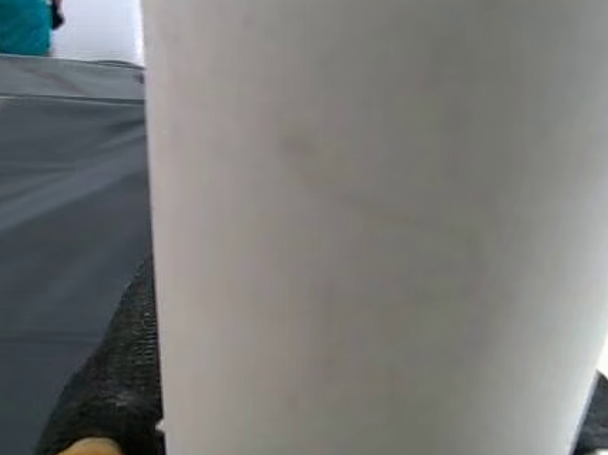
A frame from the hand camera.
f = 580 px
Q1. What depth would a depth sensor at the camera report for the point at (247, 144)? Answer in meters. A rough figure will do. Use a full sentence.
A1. Measured from the camera, the point at (247, 144) is 0.05 m away.

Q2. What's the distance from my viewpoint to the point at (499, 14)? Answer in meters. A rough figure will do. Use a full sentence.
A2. The point at (499, 14) has a depth from the camera of 0.05 m.

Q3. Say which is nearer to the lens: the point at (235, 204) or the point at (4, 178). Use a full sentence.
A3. In the comparison between the point at (235, 204) and the point at (4, 178), the closer to the camera is the point at (235, 204).

